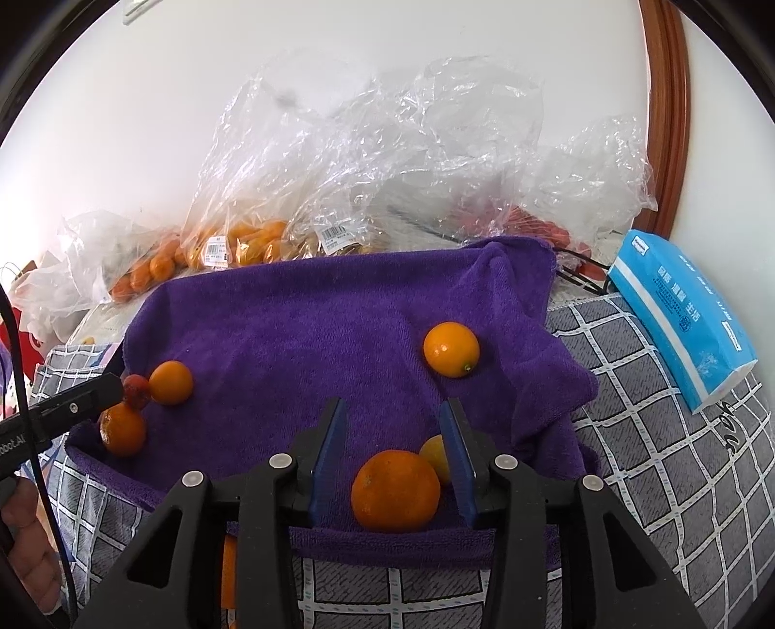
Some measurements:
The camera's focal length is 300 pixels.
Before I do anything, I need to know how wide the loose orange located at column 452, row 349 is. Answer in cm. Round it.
The real width of the loose orange located at column 452, row 349 is roughly 3 cm.
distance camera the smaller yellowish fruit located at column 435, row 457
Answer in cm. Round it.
The smaller yellowish fruit located at column 435, row 457 is at a depth of 12 cm.
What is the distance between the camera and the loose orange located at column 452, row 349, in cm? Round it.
The z-distance from the camera to the loose orange located at column 452, row 349 is 17 cm.
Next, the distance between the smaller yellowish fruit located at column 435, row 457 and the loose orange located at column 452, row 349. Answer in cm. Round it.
The smaller yellowish fruit located at column 435, row 457 and the loose orange located at column 452, row 349 sit about 6 cm from each other.
